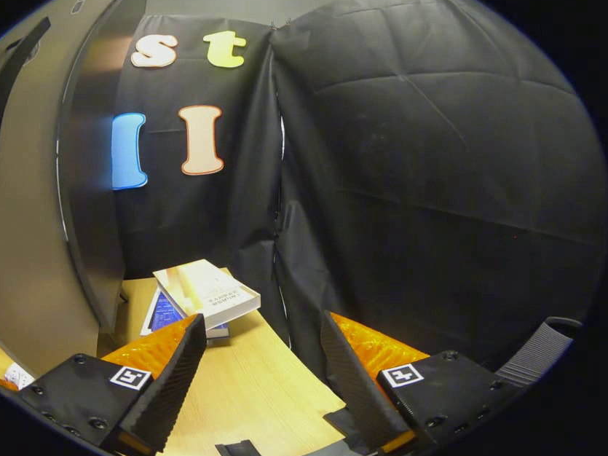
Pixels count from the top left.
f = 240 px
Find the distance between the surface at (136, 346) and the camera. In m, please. 0.081 meters
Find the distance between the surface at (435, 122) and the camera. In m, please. 0.428 meters
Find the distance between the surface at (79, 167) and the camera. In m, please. 0.219 meters
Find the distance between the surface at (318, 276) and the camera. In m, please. 0.863 meters
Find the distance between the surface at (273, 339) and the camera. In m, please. 0.491 meters
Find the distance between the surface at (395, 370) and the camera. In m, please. 0.073 meters
